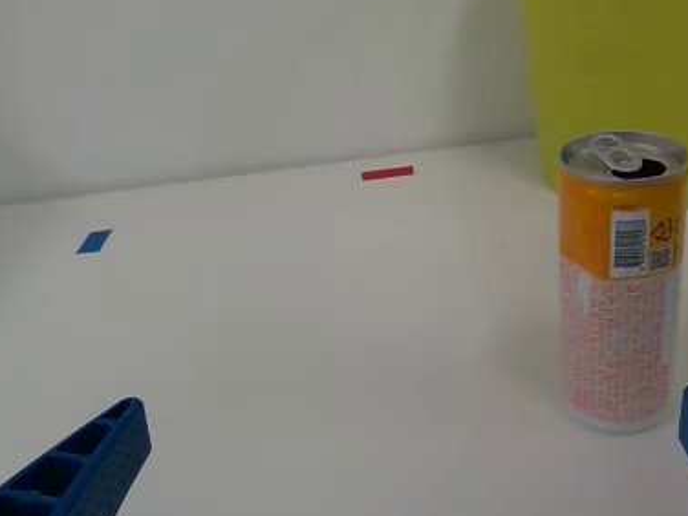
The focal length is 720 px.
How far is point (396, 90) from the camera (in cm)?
64.7
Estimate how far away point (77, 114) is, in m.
0.638
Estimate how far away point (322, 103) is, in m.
0.648
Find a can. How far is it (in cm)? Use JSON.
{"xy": [621, 279], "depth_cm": 29.5}
